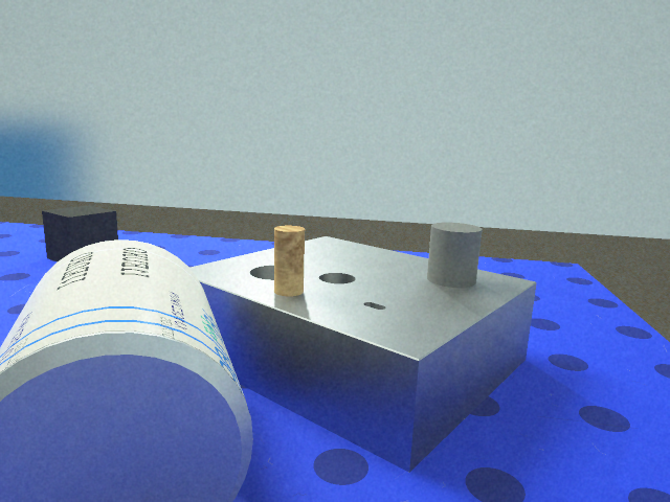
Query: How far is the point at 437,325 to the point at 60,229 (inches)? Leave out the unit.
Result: 13.9
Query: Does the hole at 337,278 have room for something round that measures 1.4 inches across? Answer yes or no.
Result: no
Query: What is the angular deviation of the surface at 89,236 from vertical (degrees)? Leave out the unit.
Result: 0
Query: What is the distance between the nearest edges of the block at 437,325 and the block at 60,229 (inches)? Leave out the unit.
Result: 7.7
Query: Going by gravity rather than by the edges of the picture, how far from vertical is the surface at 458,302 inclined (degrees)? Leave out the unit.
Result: 90
